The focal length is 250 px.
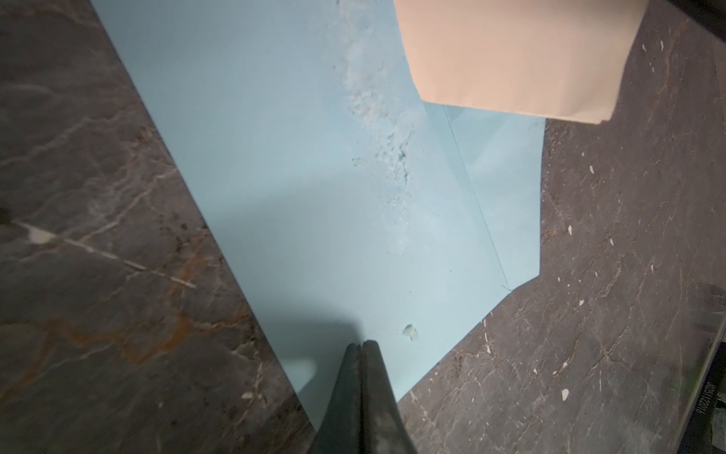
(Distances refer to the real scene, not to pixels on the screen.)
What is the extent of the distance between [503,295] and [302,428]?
0.368ft

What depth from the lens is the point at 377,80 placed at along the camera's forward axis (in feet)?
0.336

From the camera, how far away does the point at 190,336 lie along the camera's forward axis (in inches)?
2.97

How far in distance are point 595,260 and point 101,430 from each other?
263 mm

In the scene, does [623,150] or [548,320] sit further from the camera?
[623,150]

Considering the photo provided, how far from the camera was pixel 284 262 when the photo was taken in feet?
0.285

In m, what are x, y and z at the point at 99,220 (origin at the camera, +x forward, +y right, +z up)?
(0.068, -0.070, -0.002)

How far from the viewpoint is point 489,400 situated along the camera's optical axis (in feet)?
0.427

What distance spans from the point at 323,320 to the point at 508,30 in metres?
0.127

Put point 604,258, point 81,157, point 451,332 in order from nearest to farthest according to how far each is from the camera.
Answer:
1. point 81,157
2. point 451,332
3. point 604,258

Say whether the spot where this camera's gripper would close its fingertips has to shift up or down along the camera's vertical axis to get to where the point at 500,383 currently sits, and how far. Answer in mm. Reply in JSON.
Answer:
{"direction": "down", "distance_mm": 33}

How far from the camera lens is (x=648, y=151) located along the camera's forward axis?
0.229 meters

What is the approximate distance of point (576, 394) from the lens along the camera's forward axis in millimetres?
166

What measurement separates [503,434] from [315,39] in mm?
196

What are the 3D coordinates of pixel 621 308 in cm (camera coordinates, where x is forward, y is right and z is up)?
(19.7, 20.2, -6.8)

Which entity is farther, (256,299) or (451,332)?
(451,332)

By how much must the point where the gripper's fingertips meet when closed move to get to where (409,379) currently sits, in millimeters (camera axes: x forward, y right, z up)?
(14, 21, -15)

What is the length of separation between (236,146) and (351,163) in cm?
4.0

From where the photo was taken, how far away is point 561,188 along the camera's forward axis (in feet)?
0.540

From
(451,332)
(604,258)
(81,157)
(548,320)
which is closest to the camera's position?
(81,157)

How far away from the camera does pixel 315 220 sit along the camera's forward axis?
9.2cm

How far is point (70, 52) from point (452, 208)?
0.445ft

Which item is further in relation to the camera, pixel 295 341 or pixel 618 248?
pixel 618 248

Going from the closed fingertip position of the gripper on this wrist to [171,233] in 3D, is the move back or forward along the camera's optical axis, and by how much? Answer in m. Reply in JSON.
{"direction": "back", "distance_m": 0.020}

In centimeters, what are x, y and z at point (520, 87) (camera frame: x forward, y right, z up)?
(10.5, 6.6, 5.0)

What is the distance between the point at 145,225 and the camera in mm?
72

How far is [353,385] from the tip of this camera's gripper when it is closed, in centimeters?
2.0
